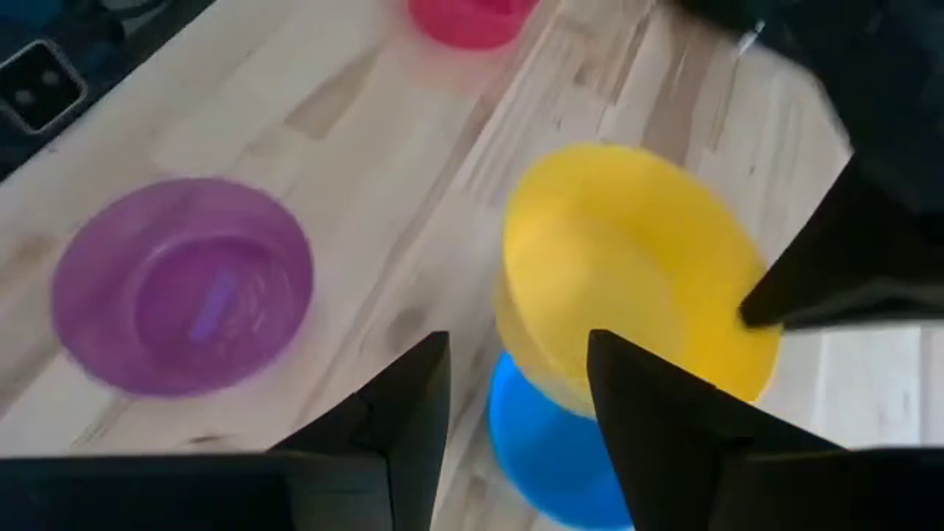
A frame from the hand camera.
Given the purple bowl located at (185, 278) and the yellow bowl located at (630, 257), which one is closer to the end-effector's fingertips? yellow bowl
Measured directly from the gripper's fingertips, is the blue bowl located at (552, 455) more than 11 cm away? (Y/N) Y.
